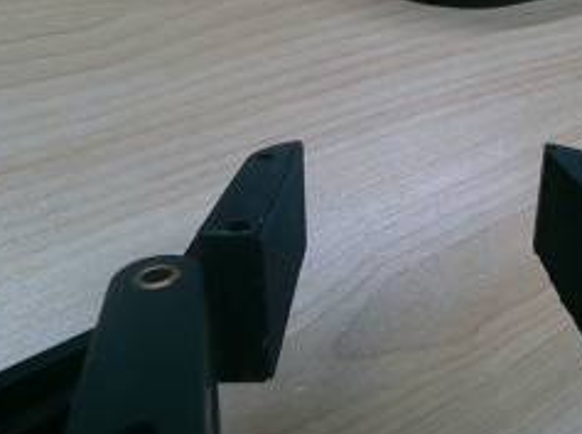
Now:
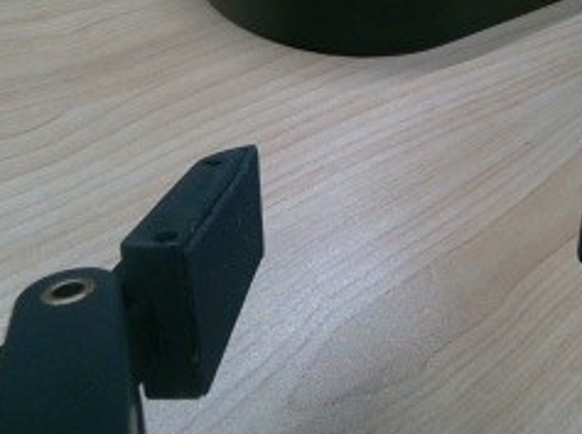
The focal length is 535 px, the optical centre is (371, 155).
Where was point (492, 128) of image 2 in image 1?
[559, 98]
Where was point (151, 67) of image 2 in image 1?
out of view
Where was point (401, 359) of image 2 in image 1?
[452, 320]
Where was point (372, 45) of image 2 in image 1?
out of view
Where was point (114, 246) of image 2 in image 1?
[164, 161]
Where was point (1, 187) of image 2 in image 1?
[50, 83]
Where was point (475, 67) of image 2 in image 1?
[545, 32]
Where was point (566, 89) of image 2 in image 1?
out of view
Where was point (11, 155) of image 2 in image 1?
[62, 52]
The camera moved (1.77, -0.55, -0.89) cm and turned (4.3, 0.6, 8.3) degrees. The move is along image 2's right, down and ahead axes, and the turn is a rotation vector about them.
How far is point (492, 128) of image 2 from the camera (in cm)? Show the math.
Match in image 1: (559, 98)
Lens distortion: small
Corrected for the turn = (559, 98) rotated by (-4.3, -0.6, -8.3) degrees = (544, 113)
Shift in x = 544 − 492 = 52 px
Pixels from centre = 544 − 371 = 173 px
Depth = (focal length × move right − pixels from centre × move ahead) ÷ shift = (535 × 1.77 − 173 × (-0.89)) ÷ 52 = (946.95 − (-153.97)) ÷ 52 = 1100.92 ÷ 52 = 21.2 cm
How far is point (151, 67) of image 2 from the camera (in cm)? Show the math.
Match in image 1: out of view, so can't triangulate
Estimated depth ≈ 21.0 cm
